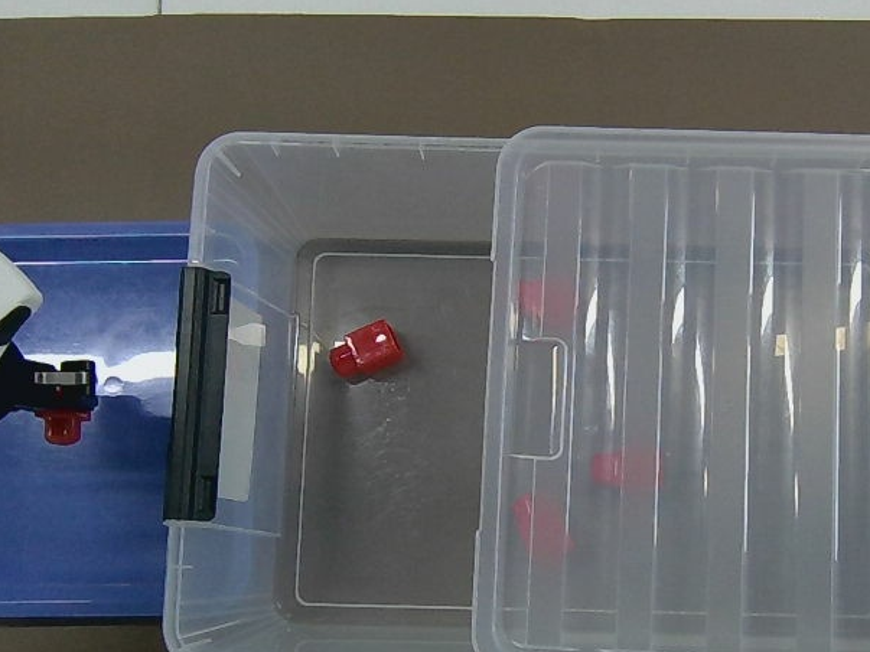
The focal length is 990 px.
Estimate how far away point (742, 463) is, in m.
0.669
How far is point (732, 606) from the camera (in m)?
0.667
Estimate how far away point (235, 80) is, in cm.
89.0
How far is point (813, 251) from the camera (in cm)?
69.6
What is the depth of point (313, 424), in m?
0.855
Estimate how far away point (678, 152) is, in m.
0.701
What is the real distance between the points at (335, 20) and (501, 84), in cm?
16.0
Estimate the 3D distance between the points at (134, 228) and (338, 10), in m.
0.270
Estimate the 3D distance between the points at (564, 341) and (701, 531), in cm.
16.3
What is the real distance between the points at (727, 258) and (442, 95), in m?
0.351
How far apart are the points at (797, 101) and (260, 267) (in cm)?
49.9
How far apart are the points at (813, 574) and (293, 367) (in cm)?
47.7
